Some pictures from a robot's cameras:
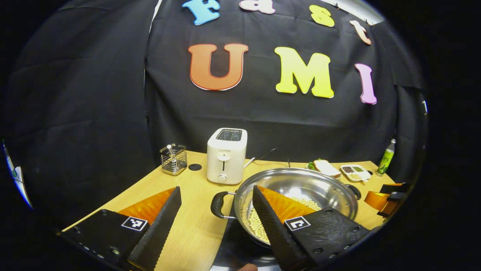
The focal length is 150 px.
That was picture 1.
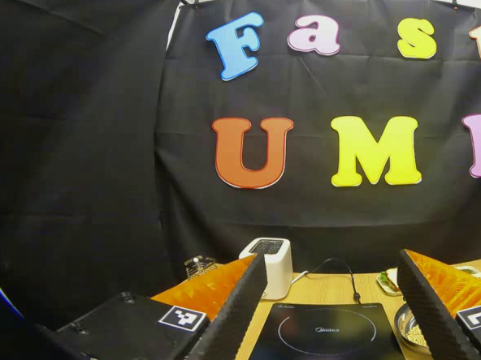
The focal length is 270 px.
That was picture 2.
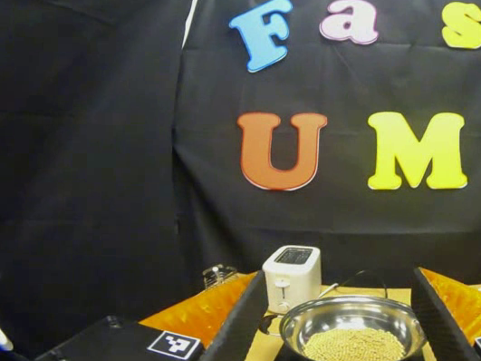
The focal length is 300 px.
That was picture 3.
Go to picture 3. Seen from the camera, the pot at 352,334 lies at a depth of 45.0 cm.
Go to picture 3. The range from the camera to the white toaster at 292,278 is 62.5 cm.
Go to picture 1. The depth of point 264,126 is 72.3 cm.
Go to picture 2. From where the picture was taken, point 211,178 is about 101.6 cm away.
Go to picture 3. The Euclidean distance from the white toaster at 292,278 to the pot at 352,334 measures 20.8 cm.
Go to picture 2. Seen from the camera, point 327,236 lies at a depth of 88.8 cm.
